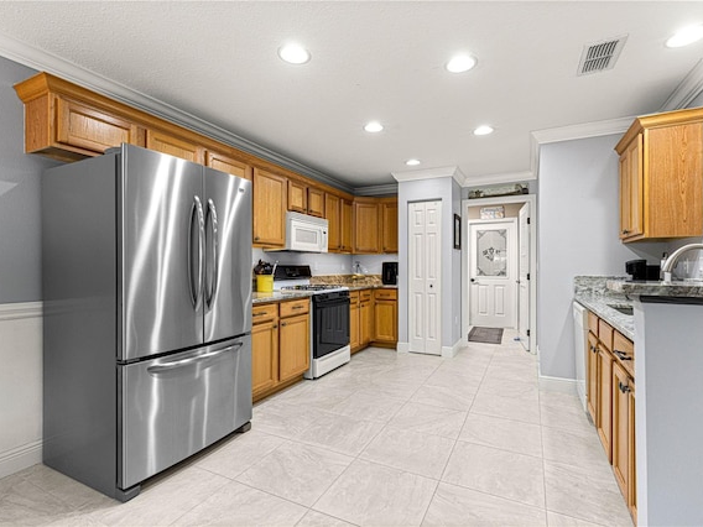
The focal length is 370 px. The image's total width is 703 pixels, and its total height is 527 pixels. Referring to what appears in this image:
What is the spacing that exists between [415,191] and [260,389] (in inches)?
129

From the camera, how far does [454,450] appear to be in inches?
94.7

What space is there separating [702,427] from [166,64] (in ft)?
10.4

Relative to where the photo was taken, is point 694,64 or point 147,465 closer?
point 147,465

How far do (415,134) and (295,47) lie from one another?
1.75 metres

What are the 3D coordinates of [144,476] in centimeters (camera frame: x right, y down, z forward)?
(-111, 114, 196)

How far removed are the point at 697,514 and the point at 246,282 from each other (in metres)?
2.50

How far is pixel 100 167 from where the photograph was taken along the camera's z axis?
1971 mm

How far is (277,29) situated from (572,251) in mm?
3127

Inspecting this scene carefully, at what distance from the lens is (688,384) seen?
1.19 m

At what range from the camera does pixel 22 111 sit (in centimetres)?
223

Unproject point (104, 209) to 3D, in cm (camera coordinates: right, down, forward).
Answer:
(-131, -29, 195)

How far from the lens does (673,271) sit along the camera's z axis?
281cm

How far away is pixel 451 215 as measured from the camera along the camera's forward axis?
488cm

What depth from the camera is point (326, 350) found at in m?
4.12

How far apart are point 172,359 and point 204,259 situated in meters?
0.61

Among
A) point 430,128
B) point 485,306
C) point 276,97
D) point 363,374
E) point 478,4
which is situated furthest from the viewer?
point 485,306

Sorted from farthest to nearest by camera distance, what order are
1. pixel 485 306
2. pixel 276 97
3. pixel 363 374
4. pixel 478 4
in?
pixel 485 306
pixel 363 374
pixel 276 97
pixel 478 4

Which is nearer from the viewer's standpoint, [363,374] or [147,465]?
[147,465]

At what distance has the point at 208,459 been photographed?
2.32 metres

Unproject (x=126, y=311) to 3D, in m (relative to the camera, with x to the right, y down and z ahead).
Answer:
(-1.16, 0.25, 1.90)

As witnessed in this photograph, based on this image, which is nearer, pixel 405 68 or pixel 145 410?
pixel 145 410

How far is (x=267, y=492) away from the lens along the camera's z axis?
6.46 feet
